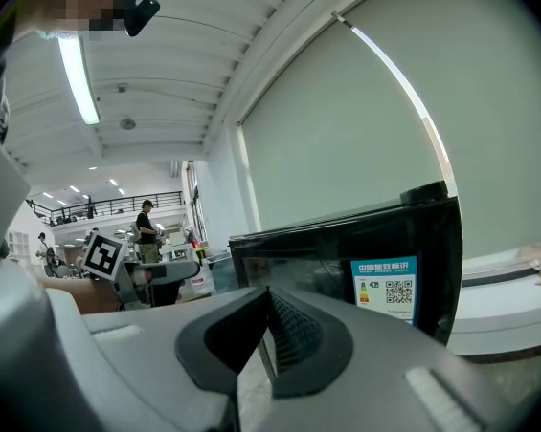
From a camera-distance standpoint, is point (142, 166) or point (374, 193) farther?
point (142, 166)

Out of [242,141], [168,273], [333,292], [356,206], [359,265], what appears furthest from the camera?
[242,141]

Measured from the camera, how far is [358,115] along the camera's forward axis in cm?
81.7

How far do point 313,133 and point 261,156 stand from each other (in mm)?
757

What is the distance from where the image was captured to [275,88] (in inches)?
53.59

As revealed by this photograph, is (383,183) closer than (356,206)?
Yes

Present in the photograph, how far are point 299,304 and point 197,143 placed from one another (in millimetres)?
3339

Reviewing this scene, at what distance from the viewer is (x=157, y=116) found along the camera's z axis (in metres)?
1.576

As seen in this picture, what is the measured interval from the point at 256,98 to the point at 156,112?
1469mm

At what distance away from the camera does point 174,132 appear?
206.8 cm

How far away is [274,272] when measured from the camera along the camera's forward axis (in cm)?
25.2

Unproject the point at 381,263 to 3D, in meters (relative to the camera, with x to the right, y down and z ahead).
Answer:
(0.122, 0.052, 0.132)

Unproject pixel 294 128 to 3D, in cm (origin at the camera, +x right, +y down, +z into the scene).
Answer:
(23.3, -85.5, 127.7)

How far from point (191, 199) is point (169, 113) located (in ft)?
9.197

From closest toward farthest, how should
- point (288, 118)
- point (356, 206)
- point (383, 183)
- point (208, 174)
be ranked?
1. point (383, 183)
2. point (356, 206)
3. point (288, 118)
4. point (208, 174)

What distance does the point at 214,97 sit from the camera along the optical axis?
166.8 cm

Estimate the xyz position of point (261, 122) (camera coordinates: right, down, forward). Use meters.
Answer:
(-0.108, -1.171, 1.631)

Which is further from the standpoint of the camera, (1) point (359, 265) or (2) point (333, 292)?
(2) point (333, 292)

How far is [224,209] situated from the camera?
7.592ft

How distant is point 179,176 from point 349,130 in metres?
4.996

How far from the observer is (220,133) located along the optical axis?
6.980ft

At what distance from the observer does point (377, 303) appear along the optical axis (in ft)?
0.438

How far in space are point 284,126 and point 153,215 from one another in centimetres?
458.7
